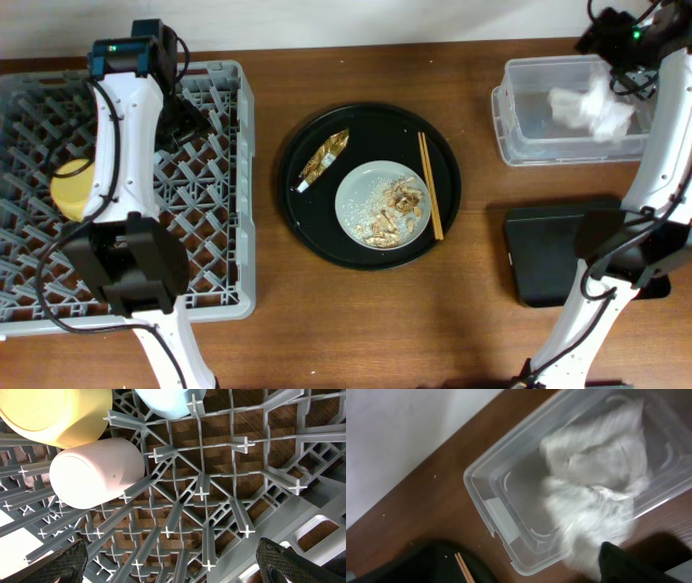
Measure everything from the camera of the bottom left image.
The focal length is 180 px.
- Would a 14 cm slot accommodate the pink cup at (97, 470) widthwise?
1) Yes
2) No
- 1)
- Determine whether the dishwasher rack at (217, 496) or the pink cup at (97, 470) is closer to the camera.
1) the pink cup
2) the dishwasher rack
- 1)
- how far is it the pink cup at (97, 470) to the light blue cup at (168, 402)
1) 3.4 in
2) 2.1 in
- 1)
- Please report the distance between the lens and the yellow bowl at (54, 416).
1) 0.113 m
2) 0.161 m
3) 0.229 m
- 2)
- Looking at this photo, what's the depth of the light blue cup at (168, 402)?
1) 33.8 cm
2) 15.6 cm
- 2)
